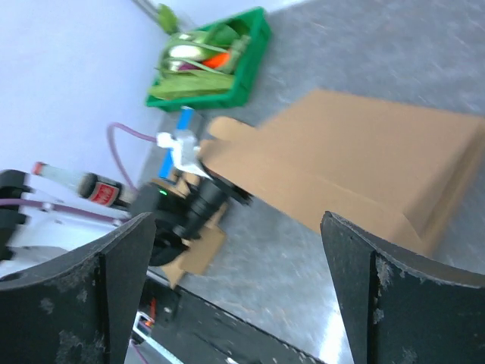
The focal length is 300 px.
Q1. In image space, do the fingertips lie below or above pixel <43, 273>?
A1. Above

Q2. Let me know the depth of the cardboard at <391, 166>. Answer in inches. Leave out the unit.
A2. 12.5

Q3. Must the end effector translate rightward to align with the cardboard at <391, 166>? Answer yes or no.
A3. Yes

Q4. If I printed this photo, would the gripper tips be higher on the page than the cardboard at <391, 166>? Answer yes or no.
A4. No

